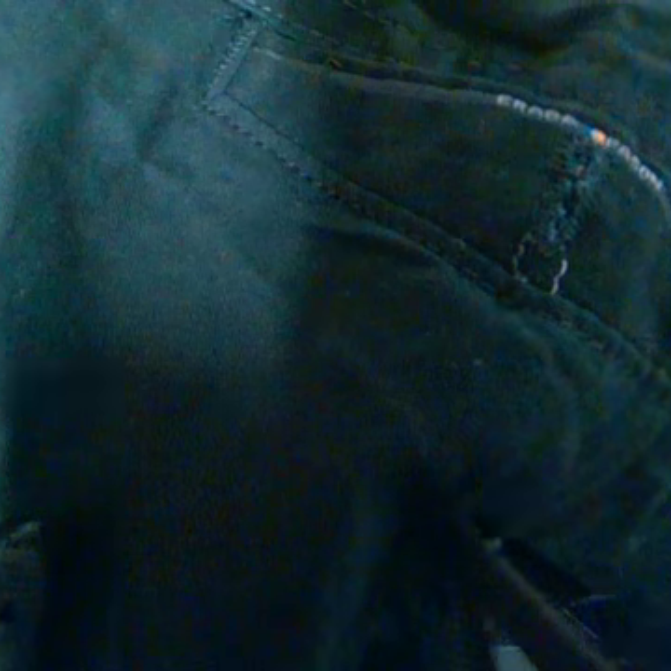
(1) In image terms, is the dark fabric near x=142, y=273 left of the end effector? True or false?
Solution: true
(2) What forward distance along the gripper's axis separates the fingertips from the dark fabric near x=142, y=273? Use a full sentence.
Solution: Measured along the approach axis, the fingertips are short of the dark fabric near x=142, y=273 by 4.3 centimetres.
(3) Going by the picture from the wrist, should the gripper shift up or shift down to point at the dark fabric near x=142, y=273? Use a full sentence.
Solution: To point straight at the dark fabric near x=142, y=273, the robot's hand shifts in its camera picture up.
